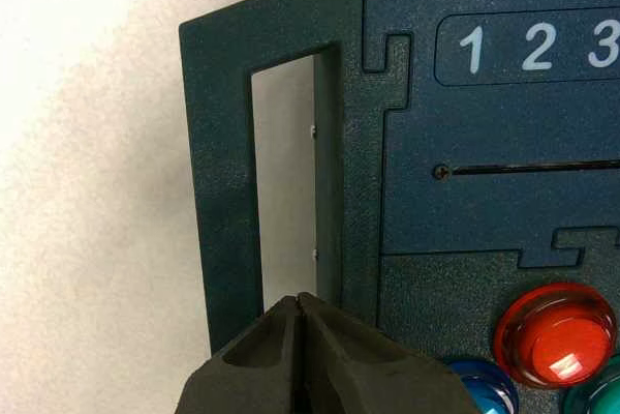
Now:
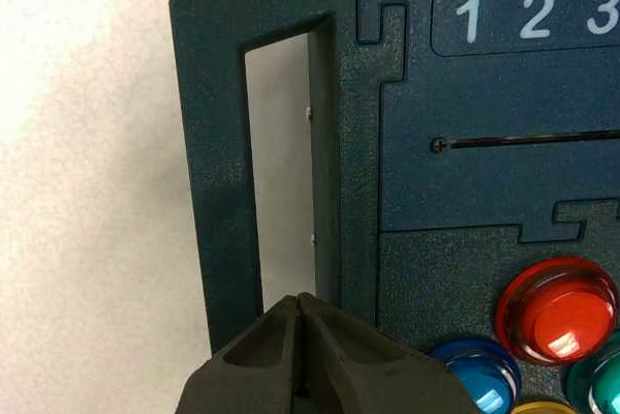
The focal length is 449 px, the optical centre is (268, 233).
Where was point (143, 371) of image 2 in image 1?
[142, 377]
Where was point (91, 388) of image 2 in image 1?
[91, 395]
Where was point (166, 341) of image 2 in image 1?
[166, 348]
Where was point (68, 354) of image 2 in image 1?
[68, 361]
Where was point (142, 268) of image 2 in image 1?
[141, 276]
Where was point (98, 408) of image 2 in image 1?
out of view
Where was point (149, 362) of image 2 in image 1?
[149, 369]
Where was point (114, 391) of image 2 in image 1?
[114, 398]
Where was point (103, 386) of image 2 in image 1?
[103, 393]
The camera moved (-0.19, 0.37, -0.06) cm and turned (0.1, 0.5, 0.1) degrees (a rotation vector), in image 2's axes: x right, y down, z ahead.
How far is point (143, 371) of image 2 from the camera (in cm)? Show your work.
Same point in image 1: (142, 377)
Lens distortion: small
Corrected for the turn = (142, 377) rotated by (-0.1, -0.5, -0.1) degrees = (138, 378)
Shift in y = 378 - 371 = 7 px, too small to triangulate
Estimated depth ~ 22.0 cm
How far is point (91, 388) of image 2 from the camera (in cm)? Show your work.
Same point in image 1: (91, 395)
Lens distortion: small
Corrected for the turn = (91, 395) rotated by (-0.1, -0.5, -0.1) degrees = (87, 397)
Shift in y = 397 - 388 = 9 px, too small to triangulate
Estimated depth ~ 22.3 cm
